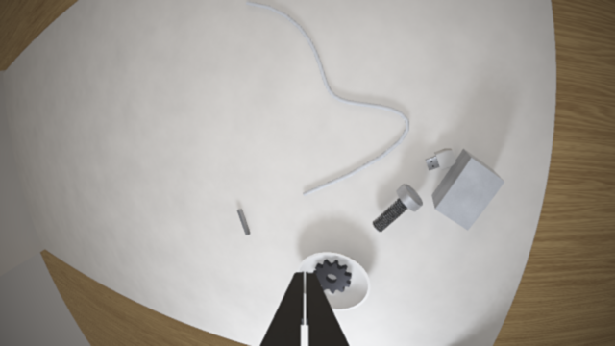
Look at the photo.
Horizontal alignment with the block requires moving which way, left or right?
right
Check: the surface at (535, 92) lies to the left of the end effector? True or false?
false
closest to fingertips? the bolt / the surface at (405, 225)
bolt
